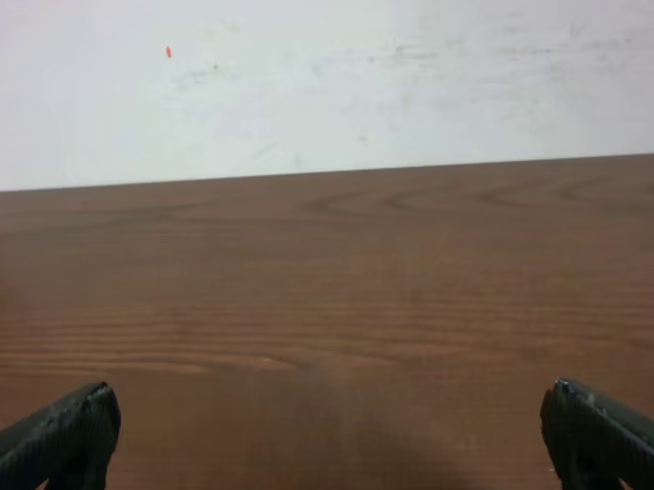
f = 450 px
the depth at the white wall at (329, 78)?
Its depth is about 56.2 centimeters.

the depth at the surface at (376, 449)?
Its depth is about 26.8 centimeters.

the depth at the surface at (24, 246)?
Its depth is about 51.2 centimeters.

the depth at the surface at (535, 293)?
Its depth is about 37.5 centimeters.

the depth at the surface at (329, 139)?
Its depth is about 60.1 centimeters.

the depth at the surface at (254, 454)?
Its depth is about 27.1 centimeters.

